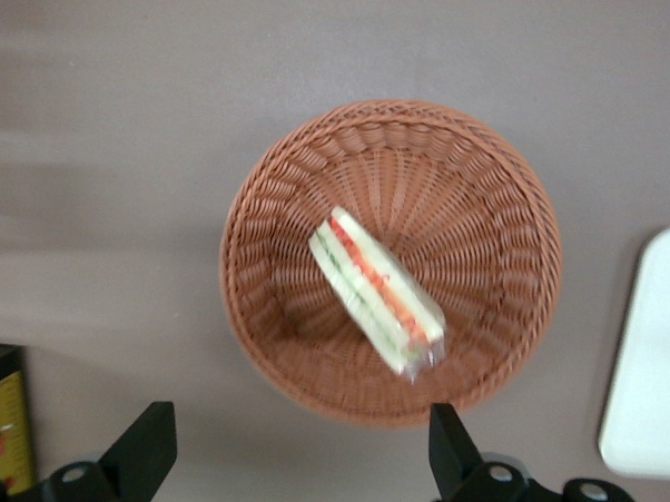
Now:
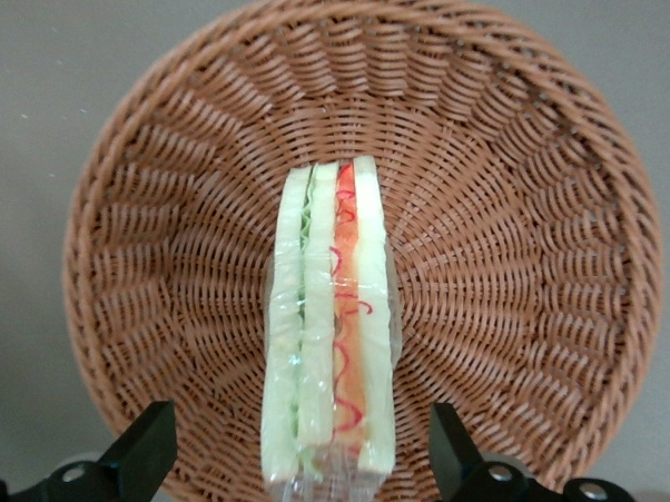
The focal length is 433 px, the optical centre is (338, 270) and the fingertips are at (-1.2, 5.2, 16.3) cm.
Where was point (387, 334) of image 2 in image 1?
[402, 280]
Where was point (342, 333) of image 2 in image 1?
[384, 296]
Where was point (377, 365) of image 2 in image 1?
[407, 296]
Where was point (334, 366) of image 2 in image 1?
[390, 311]
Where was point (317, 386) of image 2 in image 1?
[389, 324]
